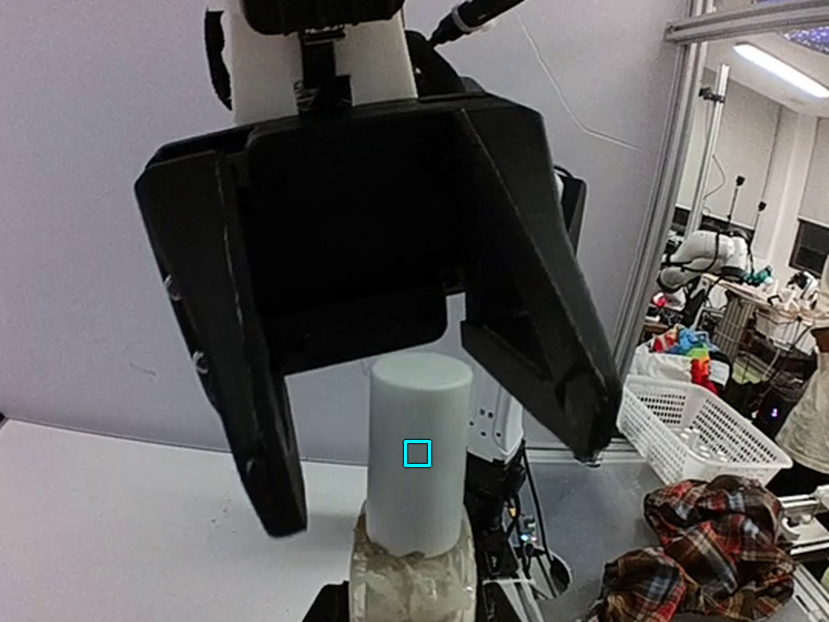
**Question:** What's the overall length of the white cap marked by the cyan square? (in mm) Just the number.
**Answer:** 32

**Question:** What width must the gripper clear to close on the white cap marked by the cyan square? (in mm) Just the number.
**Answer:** 15

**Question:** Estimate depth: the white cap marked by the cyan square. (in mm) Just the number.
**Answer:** 75

